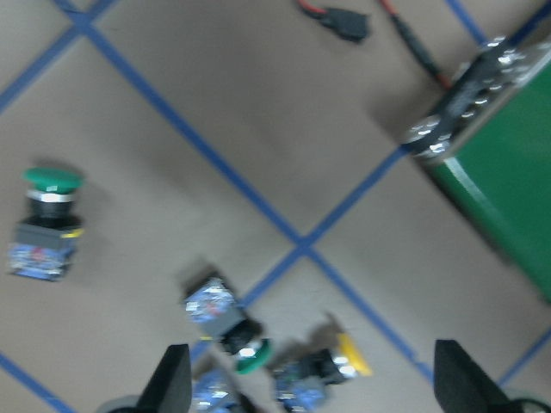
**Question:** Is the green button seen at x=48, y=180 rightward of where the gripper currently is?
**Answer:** No.

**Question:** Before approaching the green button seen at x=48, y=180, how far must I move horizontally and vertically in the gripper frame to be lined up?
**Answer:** It's 171 millimeters to the left and 63 millimeters up.

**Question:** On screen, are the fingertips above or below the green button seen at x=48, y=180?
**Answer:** The fingertips appear below the green button seen at x=48, y=180 in the 2D image.

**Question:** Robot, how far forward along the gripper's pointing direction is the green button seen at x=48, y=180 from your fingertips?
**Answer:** Something like 120 millimeters.

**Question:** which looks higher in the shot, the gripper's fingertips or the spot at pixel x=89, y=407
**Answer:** In the shot, the gripper's fingertips appear higher than the spot at pixel x=89, y=407.

